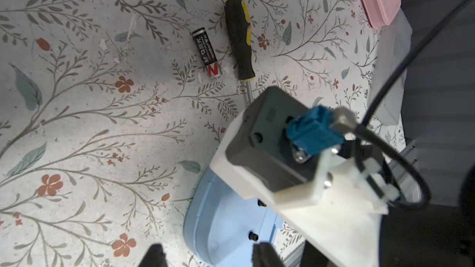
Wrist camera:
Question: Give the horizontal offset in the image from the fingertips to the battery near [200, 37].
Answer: 0.005 m left

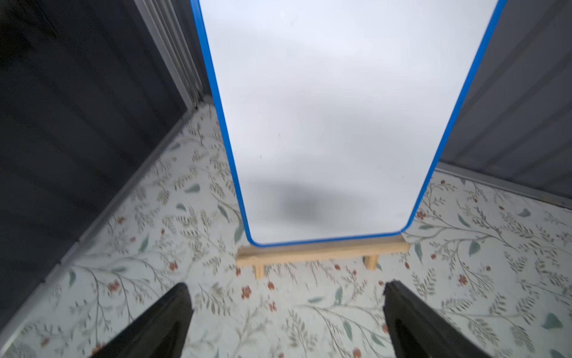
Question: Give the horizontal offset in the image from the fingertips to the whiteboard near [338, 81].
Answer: 0.043 m right

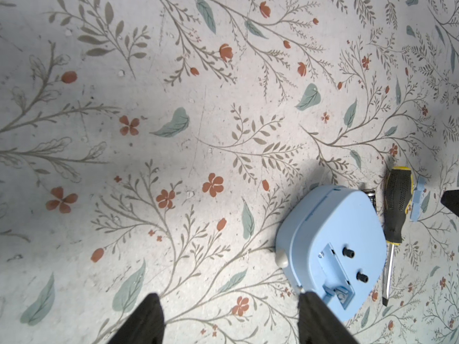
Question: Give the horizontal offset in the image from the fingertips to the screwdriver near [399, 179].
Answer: 0.188 m right

